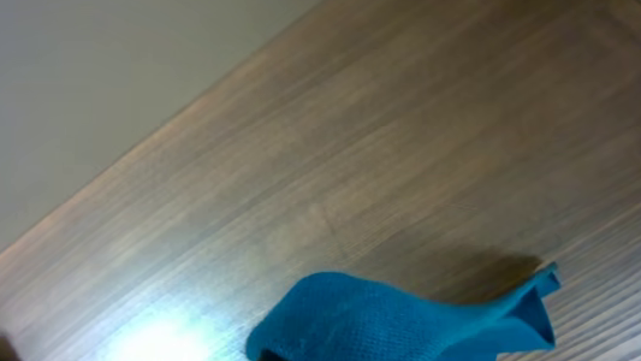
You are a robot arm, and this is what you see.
Which is nearer to us in this shot, point (206, 199) or point (529, 74)?
Answer: Point (529, 74)
So which is further, point (92, 182) or point (362, 152)?
Answer: Point (92, 182)
Depth reading at point (207, 83)? Measure in centimeters.
Answer: 66.4 cm
I need to know if point (227, 157) is closer than 100 cm to the camera. Write 1 for yes and 0 for no.
Answer: 1
how far is point (207, 83) from point (227, 157) in real life
Measure in centimeters.
Answer: 13.9 cm
If I'm looking through this camera, how far away is point (1, 349)? Measure in centimeters.
Answer: 67.3 cm
